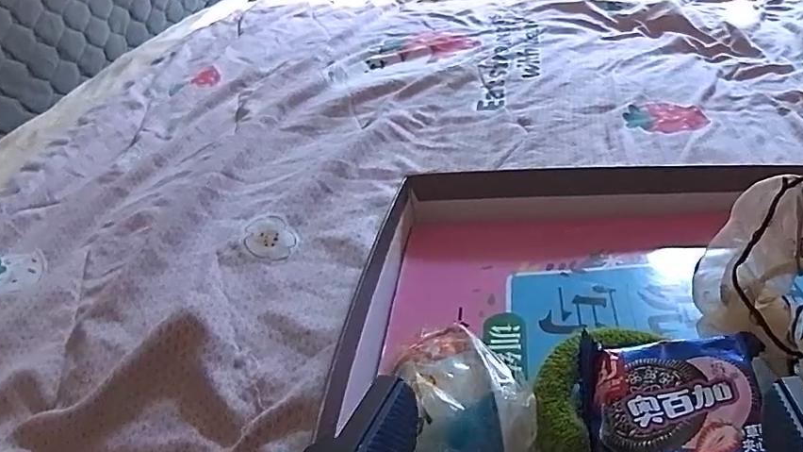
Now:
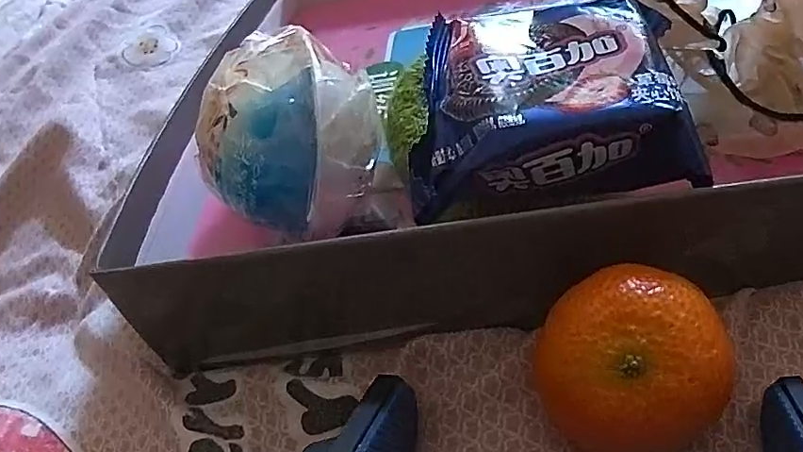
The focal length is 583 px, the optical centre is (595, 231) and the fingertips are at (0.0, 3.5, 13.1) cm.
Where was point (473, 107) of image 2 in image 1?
[630, 448]
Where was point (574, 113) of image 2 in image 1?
out of view
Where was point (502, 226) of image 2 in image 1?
out of view
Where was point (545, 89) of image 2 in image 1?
[680, 434]
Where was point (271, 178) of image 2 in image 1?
out of view
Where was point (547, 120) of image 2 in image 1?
out of view
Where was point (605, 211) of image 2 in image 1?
out of view
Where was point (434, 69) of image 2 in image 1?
[586, 389]
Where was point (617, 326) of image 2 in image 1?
out of view
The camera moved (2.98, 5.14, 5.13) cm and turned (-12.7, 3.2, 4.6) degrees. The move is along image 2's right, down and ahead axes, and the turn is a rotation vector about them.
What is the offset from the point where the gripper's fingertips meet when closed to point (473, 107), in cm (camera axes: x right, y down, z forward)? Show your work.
Match in image 1: (630, 448)
Lens distortion: too large to triangulate
Depth by eye: about 12.0 cm
Right of the camera = (x - centre x) * depth / focal length = (473 - 595) * 12.0 / 583 = -2.5 cm
Down from the camera = (y - centre y) * depth / focal length = (107 - 231) * 12.0 / 583 = -2.6 cm
Offset = (right, down, depth) - fingertips = (-2.5, -2.6, 12.0) - (0.0, 3.5, 13.1) = (-2.5, -6.1, -1.1) cm
Between the fingers? no
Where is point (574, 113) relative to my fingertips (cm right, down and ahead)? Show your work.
Match in image 1: out of view, so can't triangulate
Depth by eye: about 11.6 cm
Right of the camera = (x - centre x) * depth / focal length = (574 - 595) * 11.6 / 583 = -0.4 cm
Down from the camera = (y - centre y) * depth / focal length = (113 - 231) * 11.6 / 583 = -2.3 cm
Offset = (right, down, depth) - fingertips = (-0.4, -2.3, 11.6) - (0.0, 3.5, 13.1) = (-0.4, -5.8, -1.5) cm
Between the fingers? no
